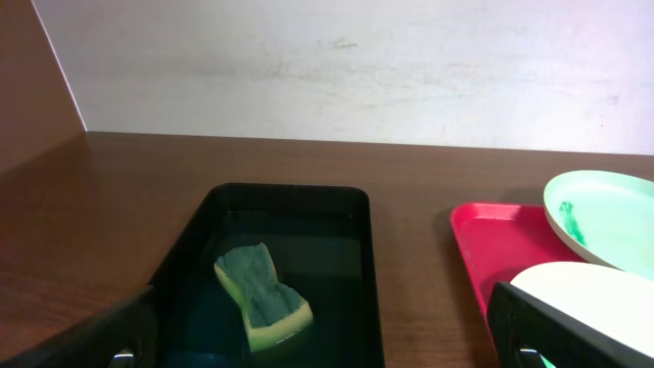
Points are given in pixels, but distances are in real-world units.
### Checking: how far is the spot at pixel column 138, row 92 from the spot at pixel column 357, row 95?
403 millimetres.

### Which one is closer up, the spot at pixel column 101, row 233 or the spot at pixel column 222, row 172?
The spot at pixel column 101, row 233.

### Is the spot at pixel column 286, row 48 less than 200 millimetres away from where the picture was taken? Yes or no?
No.

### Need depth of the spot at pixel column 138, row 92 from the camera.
610 millimetres.

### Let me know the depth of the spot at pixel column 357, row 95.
577 millimetres.

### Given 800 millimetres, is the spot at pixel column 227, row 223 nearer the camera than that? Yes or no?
Yes.

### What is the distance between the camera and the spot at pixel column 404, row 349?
262 millimetres.

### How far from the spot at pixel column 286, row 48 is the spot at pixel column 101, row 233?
381 millimetres.

